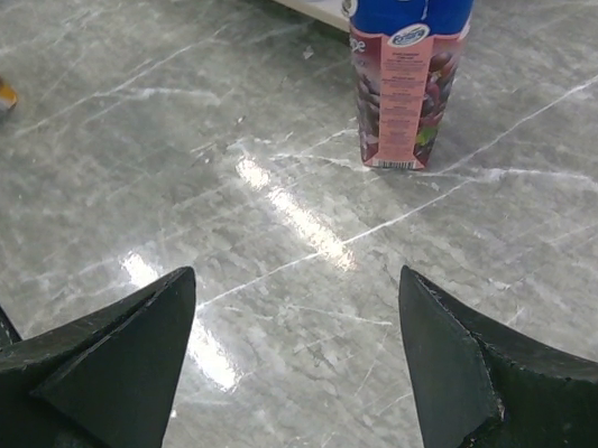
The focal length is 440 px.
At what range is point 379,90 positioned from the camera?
12.05 inches

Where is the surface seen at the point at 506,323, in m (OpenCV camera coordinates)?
(0.174, 0.083, 0.364)

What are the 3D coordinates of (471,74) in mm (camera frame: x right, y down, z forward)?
(175, -151, 440)

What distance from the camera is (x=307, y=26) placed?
19.41 inches

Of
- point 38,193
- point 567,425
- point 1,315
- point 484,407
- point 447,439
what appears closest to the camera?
point 567,425

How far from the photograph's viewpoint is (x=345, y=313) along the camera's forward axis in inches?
15.39

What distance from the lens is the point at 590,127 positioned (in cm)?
40.1

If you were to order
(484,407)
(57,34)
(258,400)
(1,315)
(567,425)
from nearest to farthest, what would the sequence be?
(567,425) < (484,407) < (258,400) < (1,315) < (57,34)

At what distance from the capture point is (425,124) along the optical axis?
1.126ft

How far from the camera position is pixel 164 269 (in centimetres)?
43.5

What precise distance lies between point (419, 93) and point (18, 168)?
45.1 cm

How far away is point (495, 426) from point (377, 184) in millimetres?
362

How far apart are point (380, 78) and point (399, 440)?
280 mm

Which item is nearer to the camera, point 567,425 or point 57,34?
point 567,425

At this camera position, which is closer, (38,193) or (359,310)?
(359,310)

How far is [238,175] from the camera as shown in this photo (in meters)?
0.45

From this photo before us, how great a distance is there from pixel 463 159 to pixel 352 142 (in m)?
0.11

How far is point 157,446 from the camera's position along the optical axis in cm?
11.7

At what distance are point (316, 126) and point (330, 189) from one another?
73 mm

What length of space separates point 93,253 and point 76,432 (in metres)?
0.41

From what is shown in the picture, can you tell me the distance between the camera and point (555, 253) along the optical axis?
1.226 feet

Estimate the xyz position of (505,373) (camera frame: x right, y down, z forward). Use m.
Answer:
(0.032, 0.023, 0.068)

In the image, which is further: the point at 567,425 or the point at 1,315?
the point at 1,315
